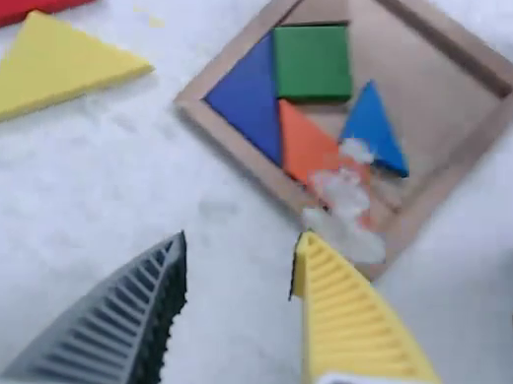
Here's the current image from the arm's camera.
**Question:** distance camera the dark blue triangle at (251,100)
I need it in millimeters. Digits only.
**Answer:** 190

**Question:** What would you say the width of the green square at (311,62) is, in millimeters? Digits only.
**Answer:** 31

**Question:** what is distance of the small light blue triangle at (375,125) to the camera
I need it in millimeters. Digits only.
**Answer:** 189

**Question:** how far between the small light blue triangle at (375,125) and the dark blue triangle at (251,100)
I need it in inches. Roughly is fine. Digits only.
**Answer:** 2

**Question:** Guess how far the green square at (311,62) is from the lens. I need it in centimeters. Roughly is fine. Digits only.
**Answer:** 19

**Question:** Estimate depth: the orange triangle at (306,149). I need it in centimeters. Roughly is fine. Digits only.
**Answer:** 19

